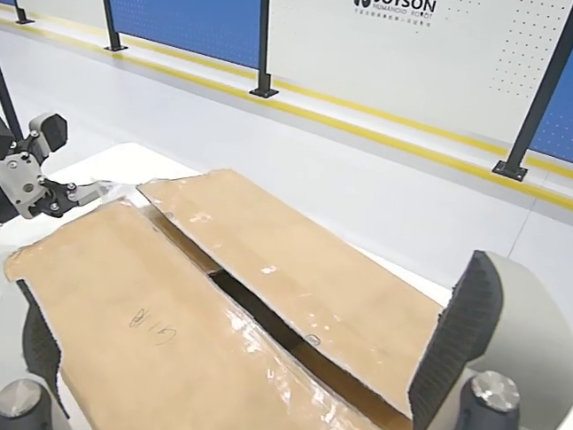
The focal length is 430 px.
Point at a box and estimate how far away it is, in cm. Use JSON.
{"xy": [241, 357], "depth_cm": 27.1}
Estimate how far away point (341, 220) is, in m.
1.694
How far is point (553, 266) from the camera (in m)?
1.550
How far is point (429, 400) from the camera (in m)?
0.094
